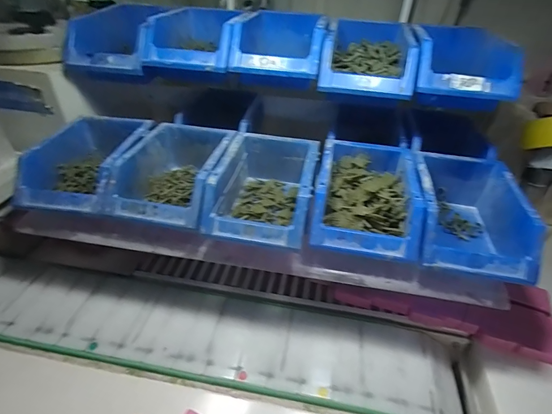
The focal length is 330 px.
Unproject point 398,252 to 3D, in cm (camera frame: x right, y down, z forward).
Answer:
(13.9, 5.1, 37.7)

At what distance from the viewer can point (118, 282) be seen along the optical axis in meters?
0.508

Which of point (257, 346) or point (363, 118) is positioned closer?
point (257, 346)

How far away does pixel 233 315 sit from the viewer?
46.1cm

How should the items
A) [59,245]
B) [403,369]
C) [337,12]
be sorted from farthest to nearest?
[337,12] > [59,245] > [403,369]

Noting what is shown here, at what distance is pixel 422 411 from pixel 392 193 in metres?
0.253

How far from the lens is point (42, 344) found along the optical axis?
1.383ft

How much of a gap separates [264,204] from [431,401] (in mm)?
310

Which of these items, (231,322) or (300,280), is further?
(300,280)

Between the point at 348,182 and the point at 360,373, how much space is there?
23.6 centimetres

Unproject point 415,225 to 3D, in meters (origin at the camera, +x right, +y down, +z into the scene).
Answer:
(0.159, 0.021, 0.377)

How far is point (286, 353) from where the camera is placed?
1.369 ft

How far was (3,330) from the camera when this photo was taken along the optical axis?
440 mm

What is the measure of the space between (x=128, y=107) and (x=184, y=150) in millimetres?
211

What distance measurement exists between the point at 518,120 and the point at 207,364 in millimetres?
647

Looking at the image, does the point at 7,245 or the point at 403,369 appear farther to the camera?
the point at 7,245

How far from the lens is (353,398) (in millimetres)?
380

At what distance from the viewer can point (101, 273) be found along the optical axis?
530 mm

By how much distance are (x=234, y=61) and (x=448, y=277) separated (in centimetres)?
39.2

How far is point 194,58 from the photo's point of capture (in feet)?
1.529

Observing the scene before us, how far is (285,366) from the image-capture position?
1.327 ft

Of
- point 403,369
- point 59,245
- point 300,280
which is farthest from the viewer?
point 59,245

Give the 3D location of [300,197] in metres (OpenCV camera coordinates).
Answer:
(0.029, -0.011, 0.384)
